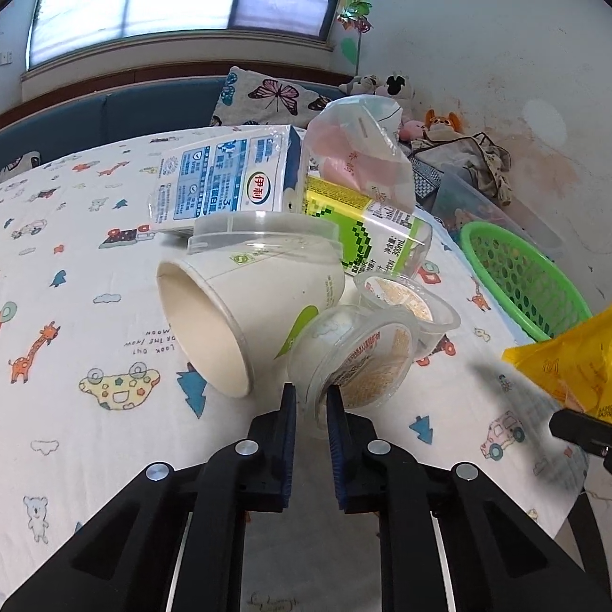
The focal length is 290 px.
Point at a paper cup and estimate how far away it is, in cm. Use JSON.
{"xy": [237, 304], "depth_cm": 10.6}
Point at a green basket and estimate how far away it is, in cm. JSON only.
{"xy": [532, 290], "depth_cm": 39.8}
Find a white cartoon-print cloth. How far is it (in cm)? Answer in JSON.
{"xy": [64, 381], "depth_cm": 12.2}
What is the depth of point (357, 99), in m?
0.15
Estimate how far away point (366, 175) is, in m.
0.19
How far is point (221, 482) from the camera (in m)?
0.06
